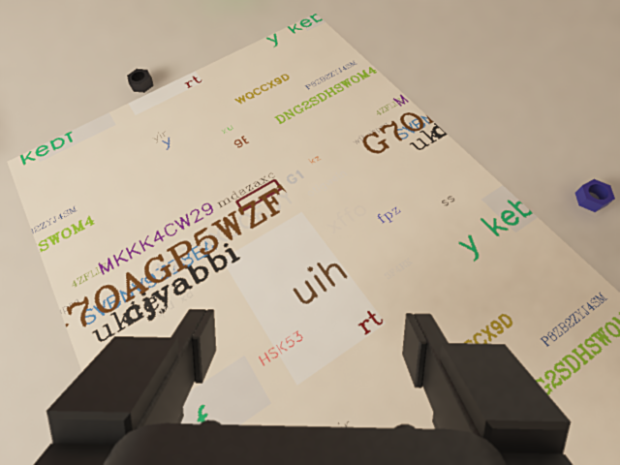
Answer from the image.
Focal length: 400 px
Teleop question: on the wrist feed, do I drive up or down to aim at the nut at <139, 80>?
up
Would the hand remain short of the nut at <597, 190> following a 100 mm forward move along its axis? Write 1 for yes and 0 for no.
0
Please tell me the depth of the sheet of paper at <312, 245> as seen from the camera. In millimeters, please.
191
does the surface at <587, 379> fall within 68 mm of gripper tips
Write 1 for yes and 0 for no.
0
